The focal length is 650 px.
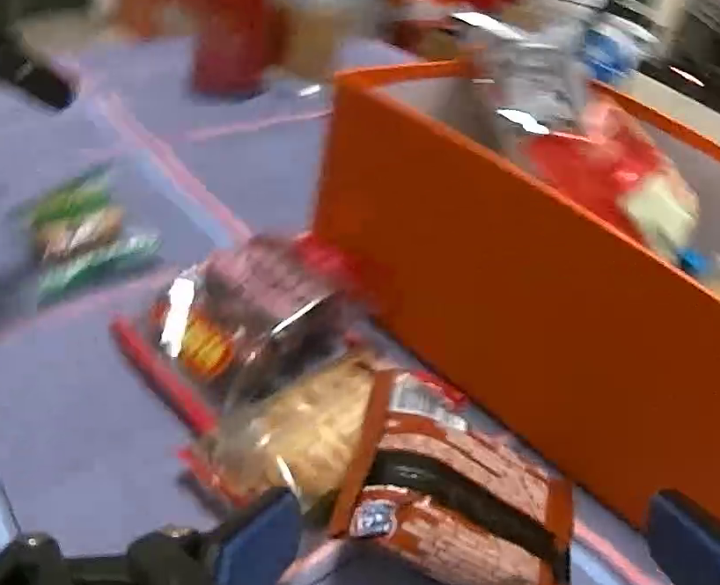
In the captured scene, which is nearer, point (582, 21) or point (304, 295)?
point (304, 295)

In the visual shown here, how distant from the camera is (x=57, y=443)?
0.711 ft

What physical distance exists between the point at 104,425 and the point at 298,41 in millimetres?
354

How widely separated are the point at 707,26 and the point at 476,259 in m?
1.644

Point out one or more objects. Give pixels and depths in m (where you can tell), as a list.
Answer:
- brown snack pack (459, 501): 0.173 m
- red-and-dark pack (247, 318): 0.241 m
- green packs (85, 233): 0.283 m
- orange box (600, 325): 0.205 m
- clear cracker pack (302, 428)

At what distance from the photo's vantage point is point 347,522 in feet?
0.531

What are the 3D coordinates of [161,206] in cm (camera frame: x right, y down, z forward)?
(-11.1, -4.8, 35.2)

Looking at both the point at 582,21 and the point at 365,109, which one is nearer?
the point at 365,109

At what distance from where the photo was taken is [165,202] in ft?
1.164

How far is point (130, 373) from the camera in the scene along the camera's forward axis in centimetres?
25.0

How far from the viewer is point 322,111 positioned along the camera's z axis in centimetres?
49.2

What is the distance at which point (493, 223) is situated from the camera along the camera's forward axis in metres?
0.225

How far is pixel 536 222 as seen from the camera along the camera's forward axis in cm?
21.2

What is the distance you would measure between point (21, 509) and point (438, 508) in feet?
0.457

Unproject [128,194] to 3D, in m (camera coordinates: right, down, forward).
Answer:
(-0.134, -0.056, 0.357)

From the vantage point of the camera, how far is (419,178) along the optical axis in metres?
0.245

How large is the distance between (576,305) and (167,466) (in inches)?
5.96

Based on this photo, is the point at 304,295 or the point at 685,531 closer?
the point at 685,531
